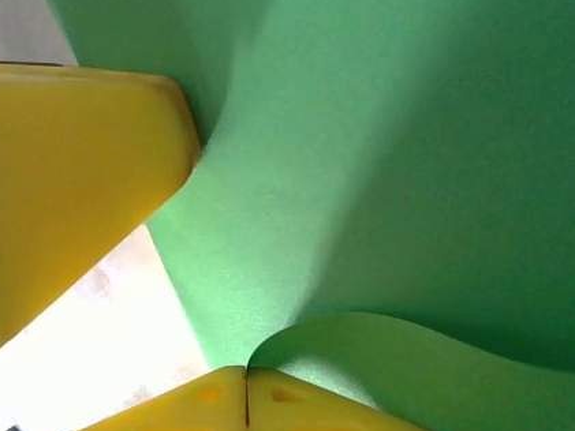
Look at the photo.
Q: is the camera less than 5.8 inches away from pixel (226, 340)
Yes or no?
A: Yes
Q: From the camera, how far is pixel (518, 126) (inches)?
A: 2.0
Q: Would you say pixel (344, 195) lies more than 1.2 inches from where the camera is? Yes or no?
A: Yes
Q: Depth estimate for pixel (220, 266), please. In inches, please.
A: 3.9
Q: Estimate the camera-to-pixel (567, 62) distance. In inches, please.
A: 1.8
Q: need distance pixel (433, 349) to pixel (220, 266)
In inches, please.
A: 1.7
